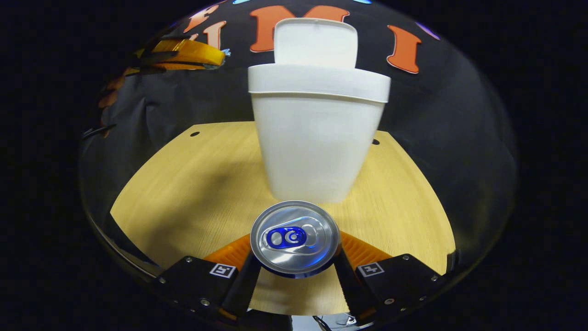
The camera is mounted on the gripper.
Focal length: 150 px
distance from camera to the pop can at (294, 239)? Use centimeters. 10.2 cm
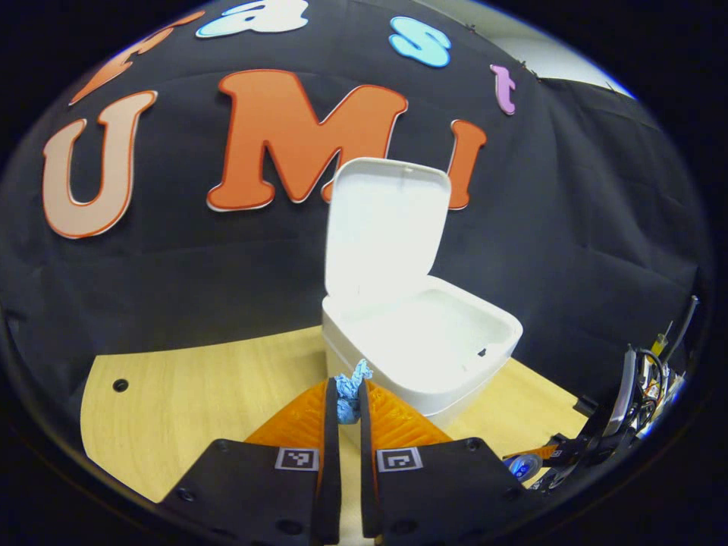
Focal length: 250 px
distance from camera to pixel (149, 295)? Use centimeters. 33.1 cm
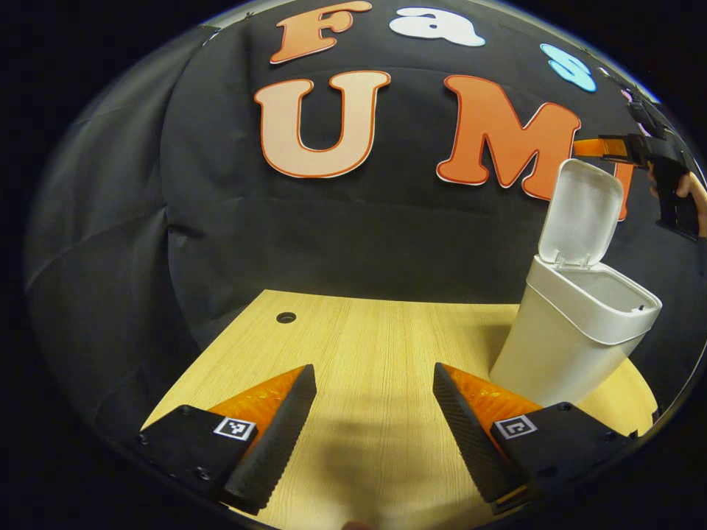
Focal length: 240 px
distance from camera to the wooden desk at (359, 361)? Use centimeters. 42.3 cm
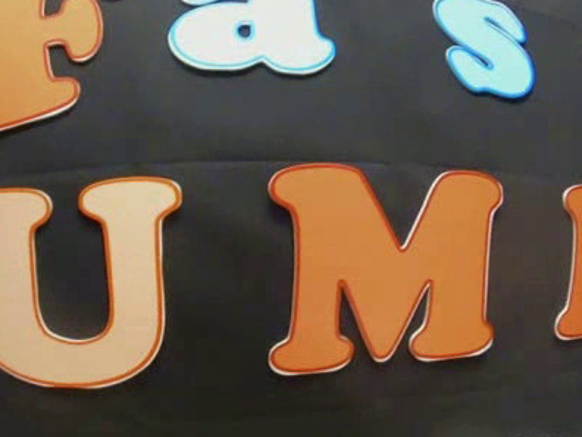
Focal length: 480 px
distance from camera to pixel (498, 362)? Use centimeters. 65.9 cm
